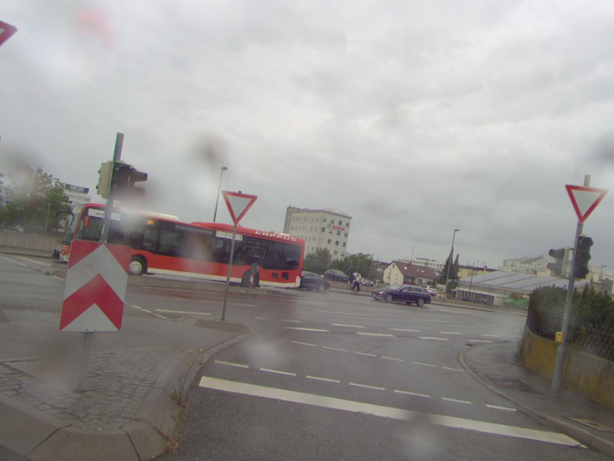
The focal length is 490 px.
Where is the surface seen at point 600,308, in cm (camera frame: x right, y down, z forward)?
(610, 154, 950)

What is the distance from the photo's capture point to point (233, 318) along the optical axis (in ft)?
45.0

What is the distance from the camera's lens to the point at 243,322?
11.6m

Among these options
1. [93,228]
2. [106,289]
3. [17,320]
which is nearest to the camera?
[106,289]

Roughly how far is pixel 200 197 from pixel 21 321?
4.30 m

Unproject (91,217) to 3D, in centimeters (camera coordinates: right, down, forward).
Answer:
(-931, -50, 2248)

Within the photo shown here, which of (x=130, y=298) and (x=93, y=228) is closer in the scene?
(x=130, y=298)

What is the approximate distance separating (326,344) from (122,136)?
5.97 metres

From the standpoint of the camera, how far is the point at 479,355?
46.1 feet

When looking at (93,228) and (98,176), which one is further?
(93,228)

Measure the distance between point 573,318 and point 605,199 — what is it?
2638mm

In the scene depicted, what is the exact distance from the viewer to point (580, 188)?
940 cm

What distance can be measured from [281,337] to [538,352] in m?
6.39

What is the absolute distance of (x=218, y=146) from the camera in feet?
37.3

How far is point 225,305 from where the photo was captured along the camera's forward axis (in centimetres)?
1733

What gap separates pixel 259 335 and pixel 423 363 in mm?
3773

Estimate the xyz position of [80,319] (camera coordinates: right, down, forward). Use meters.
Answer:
(-4.33, 1.66, 9.82)

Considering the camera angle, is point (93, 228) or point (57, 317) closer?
point (57, 317)

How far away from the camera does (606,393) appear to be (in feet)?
26.6

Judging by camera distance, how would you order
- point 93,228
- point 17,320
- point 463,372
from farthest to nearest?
point 93,228, point 463,372, point 17,320

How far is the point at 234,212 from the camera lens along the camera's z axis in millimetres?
11536

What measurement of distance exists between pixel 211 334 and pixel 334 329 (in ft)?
18.5

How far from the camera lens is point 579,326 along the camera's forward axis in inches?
385
